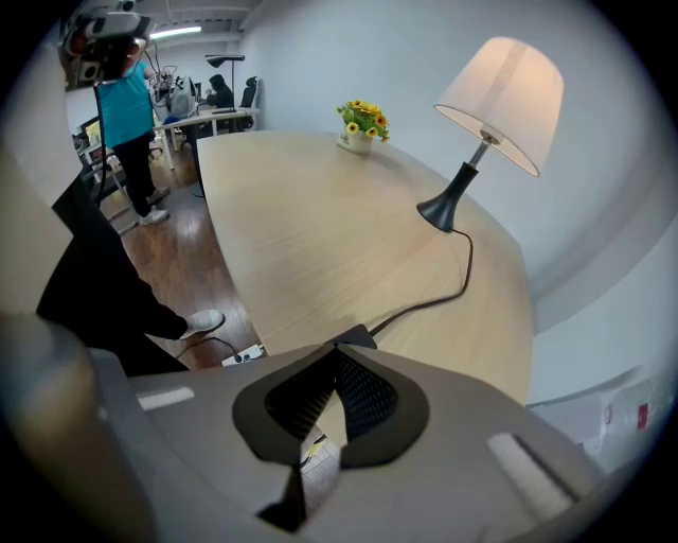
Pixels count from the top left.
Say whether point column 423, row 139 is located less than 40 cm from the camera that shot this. No
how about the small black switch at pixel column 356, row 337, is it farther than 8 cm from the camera Yes
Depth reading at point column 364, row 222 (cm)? 23.5
